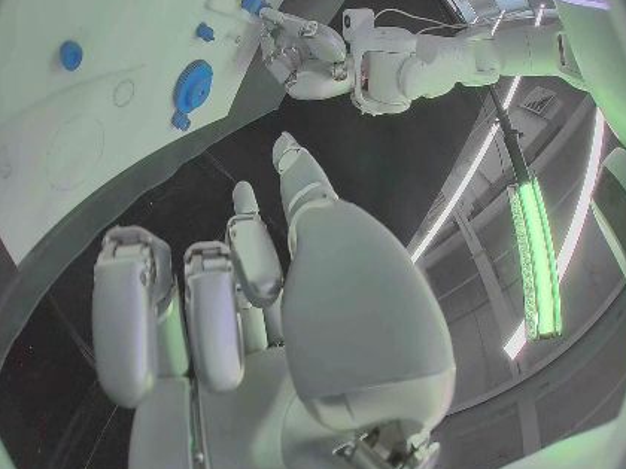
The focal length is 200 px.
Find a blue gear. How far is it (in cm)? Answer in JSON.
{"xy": [193, 85], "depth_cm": 20.2}
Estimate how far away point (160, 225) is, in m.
0.629
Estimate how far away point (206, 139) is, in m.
0.370
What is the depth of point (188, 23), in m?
0.144
